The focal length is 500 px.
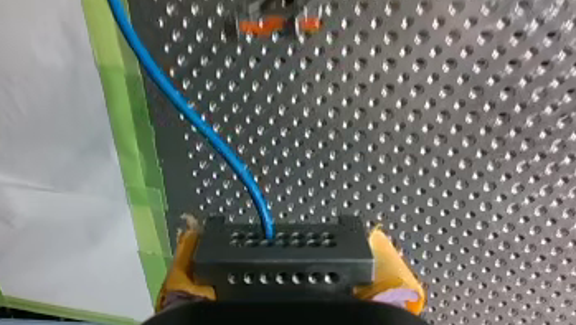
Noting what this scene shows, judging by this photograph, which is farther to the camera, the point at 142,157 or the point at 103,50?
the point at 142,157

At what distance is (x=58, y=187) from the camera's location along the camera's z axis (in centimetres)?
52.6

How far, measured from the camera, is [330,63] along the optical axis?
0.372 meters

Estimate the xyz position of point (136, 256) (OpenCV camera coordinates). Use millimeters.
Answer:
(-170, 105, 549)

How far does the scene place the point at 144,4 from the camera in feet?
1.236

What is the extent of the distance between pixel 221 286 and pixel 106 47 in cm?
34.4

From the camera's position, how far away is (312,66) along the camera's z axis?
37.3cm

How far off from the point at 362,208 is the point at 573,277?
18.5cm

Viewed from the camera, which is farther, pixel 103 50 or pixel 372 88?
pixel 103 50

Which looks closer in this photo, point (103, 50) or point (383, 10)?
point (383, 10)

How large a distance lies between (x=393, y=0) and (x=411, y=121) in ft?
0.298

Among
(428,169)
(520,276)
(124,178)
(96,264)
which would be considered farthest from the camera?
(96,264)

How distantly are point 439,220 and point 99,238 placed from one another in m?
0.363

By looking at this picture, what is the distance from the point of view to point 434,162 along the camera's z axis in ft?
1.303

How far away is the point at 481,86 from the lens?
353 mm

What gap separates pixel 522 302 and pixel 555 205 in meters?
0.111

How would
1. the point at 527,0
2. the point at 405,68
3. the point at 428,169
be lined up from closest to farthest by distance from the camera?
the point at 527,0 < the point at 405,68 < the point at 428,169

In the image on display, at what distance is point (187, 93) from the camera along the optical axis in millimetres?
412

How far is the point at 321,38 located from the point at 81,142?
26.1 cm

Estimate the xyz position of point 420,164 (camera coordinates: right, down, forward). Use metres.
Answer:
(0.104, 0.001, 0.397)

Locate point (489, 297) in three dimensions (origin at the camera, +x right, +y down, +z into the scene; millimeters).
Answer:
(184, 124, 458)

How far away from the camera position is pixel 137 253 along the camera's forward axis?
1.792ft

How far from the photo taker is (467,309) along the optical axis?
0.472 metres
